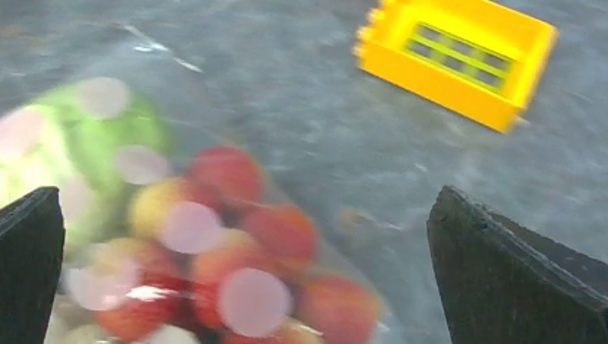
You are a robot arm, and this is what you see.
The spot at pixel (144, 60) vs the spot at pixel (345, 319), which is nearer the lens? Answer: The spot at pixel (345, 319)
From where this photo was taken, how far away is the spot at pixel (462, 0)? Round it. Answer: 40 cm
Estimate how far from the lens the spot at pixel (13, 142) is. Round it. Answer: 26 cm
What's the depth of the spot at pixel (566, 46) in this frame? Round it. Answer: 42 cm
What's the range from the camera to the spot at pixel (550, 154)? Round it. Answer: 39 cm
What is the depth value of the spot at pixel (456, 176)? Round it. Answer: 38 cm
